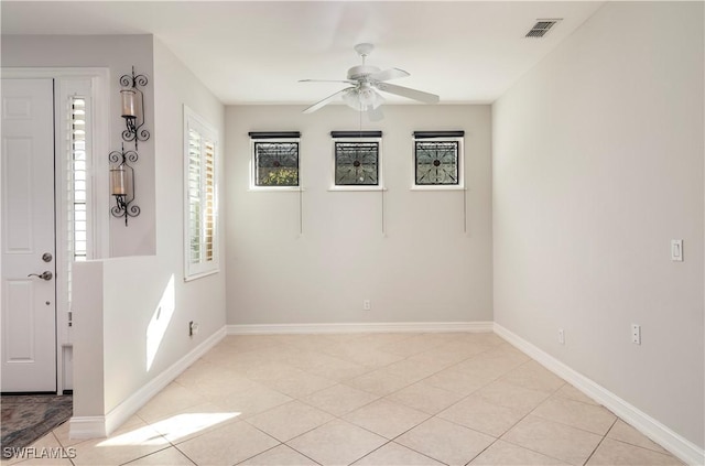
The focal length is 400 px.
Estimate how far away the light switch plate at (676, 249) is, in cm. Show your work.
Edge pixels: (677, 239), (677, 261)
Actual size ≈ 12.9 cm
Size in pixels = 261 - 239 = 22 px
Distance from the camera = focal length · actual size / size in pixels = 400 · 12.9 / 22 = 234.5 cm
